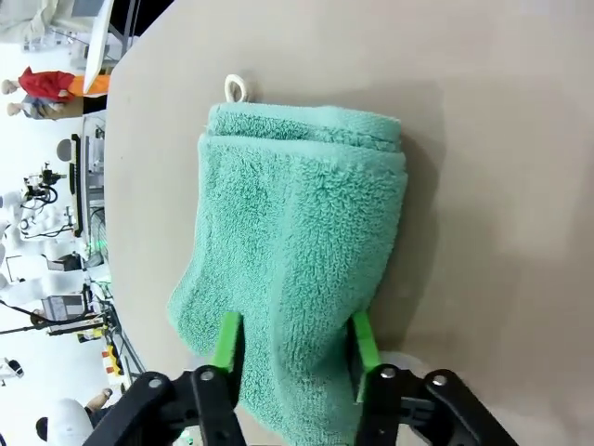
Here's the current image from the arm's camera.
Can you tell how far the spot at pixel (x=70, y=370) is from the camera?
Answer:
126.6 inches.
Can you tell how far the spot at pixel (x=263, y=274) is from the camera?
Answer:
6.6 inches.
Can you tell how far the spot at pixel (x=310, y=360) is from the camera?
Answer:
5.2 inches.
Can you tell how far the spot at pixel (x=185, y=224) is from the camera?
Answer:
12.1 inches.
